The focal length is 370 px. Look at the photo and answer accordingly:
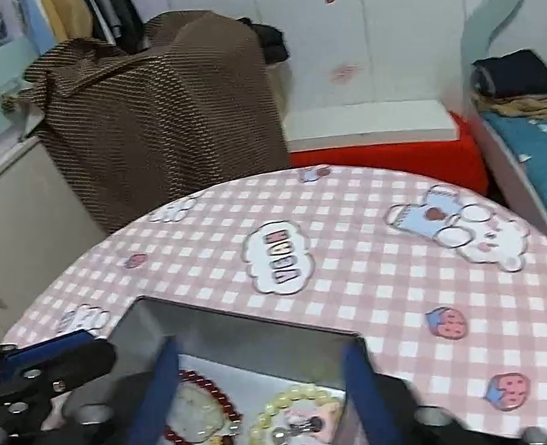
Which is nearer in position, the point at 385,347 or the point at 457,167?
the point at 385,347

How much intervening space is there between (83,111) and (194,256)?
0.674m

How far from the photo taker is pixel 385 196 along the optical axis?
35.6 centimetres

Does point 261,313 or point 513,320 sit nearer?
point 513,320

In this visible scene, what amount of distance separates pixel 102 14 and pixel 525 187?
1.420 m

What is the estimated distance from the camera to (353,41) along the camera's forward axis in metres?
1.270

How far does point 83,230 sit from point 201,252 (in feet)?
2.668

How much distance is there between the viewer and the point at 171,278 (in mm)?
331

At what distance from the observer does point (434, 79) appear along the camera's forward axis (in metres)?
1.284

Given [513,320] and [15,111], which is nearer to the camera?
[513,320]

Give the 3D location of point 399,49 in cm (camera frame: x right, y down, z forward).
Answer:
(48.4, -67.3, 124.8)

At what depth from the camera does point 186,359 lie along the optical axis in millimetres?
249

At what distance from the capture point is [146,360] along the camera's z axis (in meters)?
0.224

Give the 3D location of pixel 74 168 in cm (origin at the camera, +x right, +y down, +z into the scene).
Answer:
(-55.7, -16.1, 92.3)

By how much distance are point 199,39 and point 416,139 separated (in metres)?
0.761

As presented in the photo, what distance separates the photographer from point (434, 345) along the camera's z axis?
0.710 ft

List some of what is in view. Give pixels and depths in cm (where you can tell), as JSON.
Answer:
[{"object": "silver tin", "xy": [236, 321], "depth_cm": 19.2}, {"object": "red bead bracelet", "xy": [200, 420]}, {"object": "pale green bead bracelet", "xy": [288, 438]}]

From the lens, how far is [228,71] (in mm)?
880
